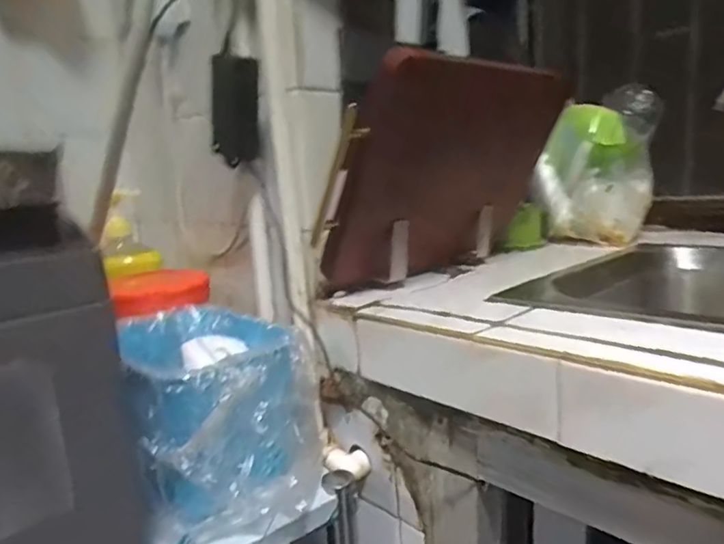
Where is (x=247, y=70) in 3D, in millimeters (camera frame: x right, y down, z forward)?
(-126, -222, 597)

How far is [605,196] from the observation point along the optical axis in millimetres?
783

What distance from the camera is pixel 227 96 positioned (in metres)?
0.59

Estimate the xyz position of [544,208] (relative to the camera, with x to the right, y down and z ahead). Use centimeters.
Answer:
(28.8, -10.0, 85.1)

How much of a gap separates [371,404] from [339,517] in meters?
0.11

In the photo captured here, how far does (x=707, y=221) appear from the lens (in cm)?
88.7

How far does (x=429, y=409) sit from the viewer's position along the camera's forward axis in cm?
49.7

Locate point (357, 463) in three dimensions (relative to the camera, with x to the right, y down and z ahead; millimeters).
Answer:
(-5, 206, 580)

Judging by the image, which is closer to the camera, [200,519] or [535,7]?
[200,519]

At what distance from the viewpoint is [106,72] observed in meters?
0.83

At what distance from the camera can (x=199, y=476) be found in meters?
0.43

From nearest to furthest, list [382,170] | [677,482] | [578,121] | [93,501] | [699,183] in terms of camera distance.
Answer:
[677,482]
[93,501]
[382,170]
[578,121]
[699,183]

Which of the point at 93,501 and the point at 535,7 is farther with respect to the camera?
the point at 535,7

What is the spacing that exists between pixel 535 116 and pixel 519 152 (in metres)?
0.05

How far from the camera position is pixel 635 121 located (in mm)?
800

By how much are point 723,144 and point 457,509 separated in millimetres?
795

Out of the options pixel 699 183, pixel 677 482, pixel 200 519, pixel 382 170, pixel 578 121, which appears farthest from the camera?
pixel 699 183

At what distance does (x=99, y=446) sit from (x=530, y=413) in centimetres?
32.1

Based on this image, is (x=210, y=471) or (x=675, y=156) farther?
(x=675, y=156)

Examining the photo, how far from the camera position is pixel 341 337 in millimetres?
568

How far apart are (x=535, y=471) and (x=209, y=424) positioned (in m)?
0.28

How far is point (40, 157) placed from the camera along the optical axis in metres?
0.78

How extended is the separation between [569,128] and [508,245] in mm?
193
